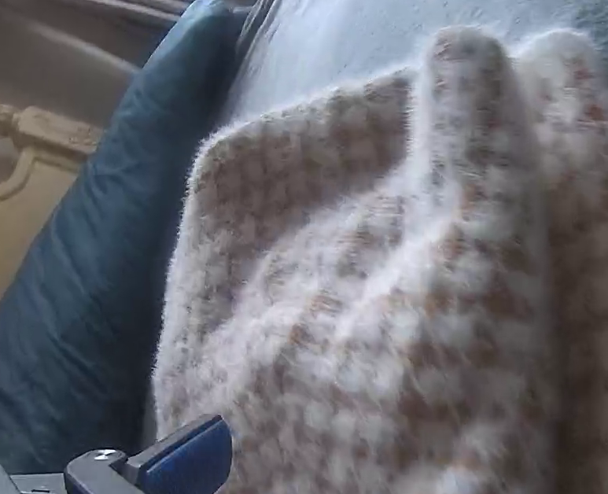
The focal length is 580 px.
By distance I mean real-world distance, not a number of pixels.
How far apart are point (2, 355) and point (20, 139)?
2.901 ft

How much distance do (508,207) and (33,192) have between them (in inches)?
64.98

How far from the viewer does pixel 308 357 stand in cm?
14.1

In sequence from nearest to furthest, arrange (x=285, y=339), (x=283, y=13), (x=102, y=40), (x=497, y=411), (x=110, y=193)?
(x=497, y=411)
(x=285, y=339)
(x=283, y=13)
(x=110, y=193)
(x=102, y=40)

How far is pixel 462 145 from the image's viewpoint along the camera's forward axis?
13.3cm

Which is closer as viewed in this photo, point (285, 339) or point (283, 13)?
point (285, 339)

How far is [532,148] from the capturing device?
13.3 cm

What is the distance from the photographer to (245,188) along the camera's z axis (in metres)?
0.211

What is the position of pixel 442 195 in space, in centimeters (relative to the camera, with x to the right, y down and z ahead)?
(3.1, -1.2, 13.0)

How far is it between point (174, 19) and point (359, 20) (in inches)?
54.64

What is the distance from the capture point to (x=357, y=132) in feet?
0.566

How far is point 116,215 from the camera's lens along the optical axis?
933 millimetres

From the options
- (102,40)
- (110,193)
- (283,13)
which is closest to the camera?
(283,13)

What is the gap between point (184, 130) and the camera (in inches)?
39.11

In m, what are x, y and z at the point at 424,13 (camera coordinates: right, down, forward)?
(0.063, -0.132, 0.306)

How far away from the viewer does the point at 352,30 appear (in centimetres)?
42.3

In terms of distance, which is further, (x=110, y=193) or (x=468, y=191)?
(x=110, y=193)

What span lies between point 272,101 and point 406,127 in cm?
48.4

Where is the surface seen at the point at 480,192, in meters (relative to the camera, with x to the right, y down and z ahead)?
(0.039, -0.013, 0.128)

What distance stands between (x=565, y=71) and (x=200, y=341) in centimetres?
14.5

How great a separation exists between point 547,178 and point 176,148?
905 millimetres

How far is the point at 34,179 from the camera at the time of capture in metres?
1.560

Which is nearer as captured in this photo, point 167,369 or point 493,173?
point 493,173
